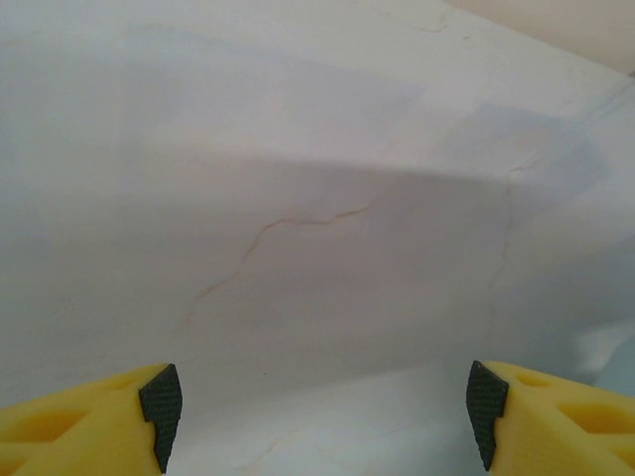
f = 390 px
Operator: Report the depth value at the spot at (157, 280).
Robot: Depth: 17.0 cm.
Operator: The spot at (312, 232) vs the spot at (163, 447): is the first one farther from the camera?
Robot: yes
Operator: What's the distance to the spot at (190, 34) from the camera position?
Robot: Looks like 24.4 cm.
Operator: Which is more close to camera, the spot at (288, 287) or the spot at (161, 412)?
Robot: The spot at (161, 412), by the look of it.
